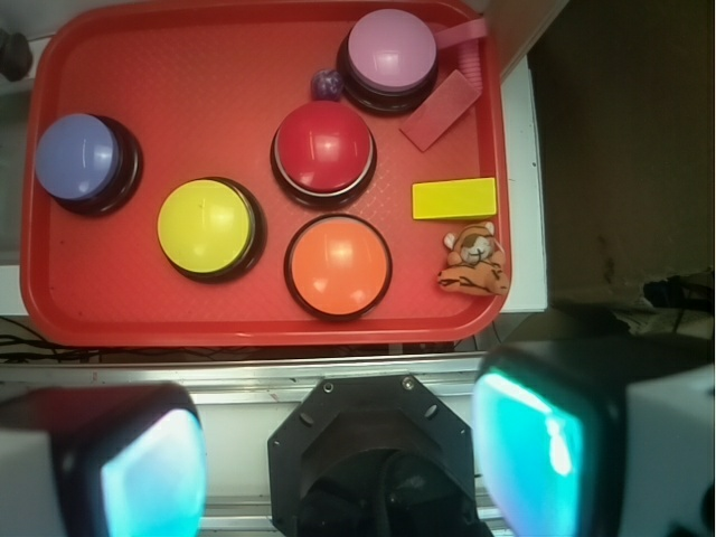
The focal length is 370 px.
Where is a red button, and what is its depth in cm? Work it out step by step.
Position in the image: (324, 151)
Edges: (274, 148), (373, 148)
Size in the image = 373 - 274 = 99 px
Actual size ≈ 7.9 cm
Distance = focal length * actual size / size in the image = 370 * 7.9 / 99 = 29.5 cm
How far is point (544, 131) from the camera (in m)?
0.328
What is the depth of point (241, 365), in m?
0.301
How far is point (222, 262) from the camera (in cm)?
29.0
